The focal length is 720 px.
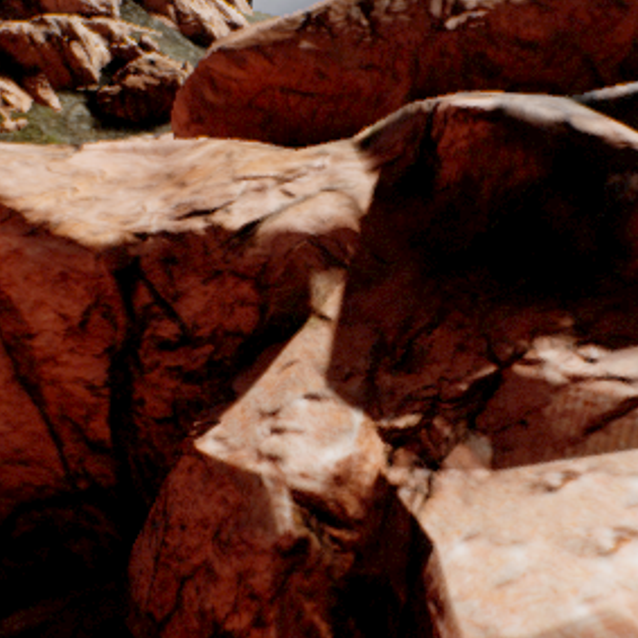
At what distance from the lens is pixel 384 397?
13.3 m

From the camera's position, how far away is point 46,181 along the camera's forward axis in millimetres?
18152

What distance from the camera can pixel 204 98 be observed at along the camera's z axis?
26.3 metres

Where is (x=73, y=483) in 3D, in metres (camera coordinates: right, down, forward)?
(-5.78, 3.91, 17.37)

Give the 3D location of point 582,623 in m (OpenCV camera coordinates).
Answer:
(3.03, 3.49, 8.06)

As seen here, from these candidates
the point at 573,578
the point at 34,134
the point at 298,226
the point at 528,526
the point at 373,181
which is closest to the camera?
the point at 573,578

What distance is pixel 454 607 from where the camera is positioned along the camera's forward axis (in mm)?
9347

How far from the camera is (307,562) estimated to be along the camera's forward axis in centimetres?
1112

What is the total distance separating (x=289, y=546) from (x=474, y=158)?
32.4 ft

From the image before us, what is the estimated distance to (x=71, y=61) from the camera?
62527 mm

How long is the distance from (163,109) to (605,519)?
58.1 metres

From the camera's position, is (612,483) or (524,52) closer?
(612,483)

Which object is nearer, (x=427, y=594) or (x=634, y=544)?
(x=634, y=544)

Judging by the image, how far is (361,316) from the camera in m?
14.9

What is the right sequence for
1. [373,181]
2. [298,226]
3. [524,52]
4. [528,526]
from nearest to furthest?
[528,526]
[298,226]
[373,181]
[524,52]

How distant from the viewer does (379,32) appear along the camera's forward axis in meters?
23.4

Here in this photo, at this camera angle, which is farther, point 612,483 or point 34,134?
point 34,134

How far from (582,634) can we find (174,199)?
44.8ft

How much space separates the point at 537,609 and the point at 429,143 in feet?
38.6

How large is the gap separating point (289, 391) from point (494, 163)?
7.39 meters

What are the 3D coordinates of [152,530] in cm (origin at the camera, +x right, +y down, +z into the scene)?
(-304, 391, 1342)

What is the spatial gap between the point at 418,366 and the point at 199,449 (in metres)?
4.39

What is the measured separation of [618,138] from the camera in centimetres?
1606
